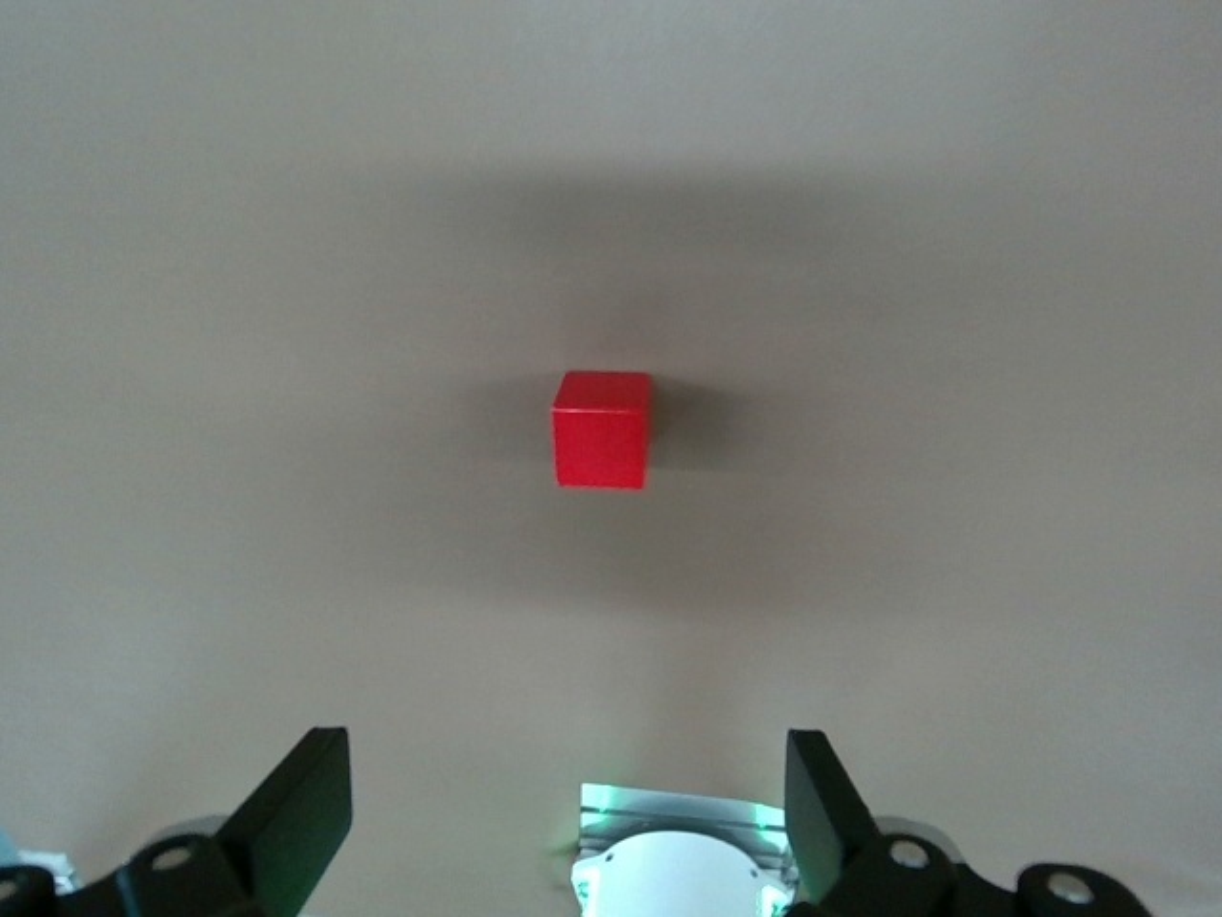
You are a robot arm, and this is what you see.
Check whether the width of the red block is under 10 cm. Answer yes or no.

yes

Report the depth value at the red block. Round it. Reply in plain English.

Somewhere near 38 cm.

